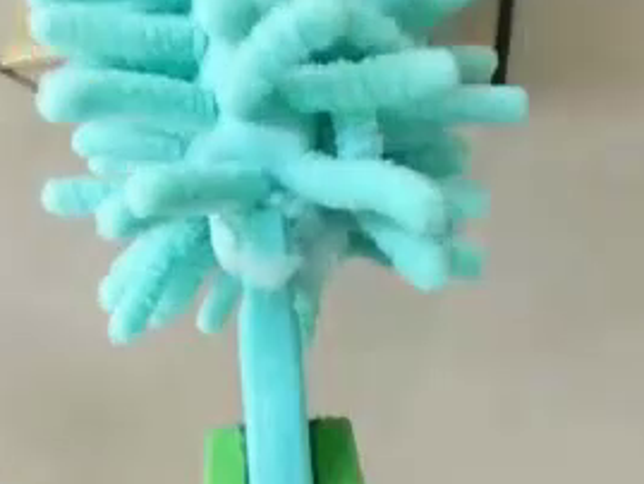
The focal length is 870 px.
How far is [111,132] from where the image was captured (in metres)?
0.115

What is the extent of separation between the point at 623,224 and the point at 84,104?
49.0 cm

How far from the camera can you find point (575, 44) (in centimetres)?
60.2

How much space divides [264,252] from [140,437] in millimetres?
647

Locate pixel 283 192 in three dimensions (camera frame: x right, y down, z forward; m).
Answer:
(-0.005, -0.006, 0.114)

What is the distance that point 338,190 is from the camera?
109 millimetres

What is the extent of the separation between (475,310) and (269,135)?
1.654ft

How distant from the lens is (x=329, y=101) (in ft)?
0.360

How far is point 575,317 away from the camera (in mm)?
550

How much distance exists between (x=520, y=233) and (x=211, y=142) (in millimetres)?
503

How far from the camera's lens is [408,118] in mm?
117

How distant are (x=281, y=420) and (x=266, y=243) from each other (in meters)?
0.025

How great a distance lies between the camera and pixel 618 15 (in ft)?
1.925

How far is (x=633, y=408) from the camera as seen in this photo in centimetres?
51.1

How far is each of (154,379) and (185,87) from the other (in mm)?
647

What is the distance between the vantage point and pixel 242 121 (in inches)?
4.33

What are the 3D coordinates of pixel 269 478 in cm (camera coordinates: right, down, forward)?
(-0.7, 3.3, 11.8)

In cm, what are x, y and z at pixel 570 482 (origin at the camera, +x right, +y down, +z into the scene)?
(15.8, 15.0, 52.2)
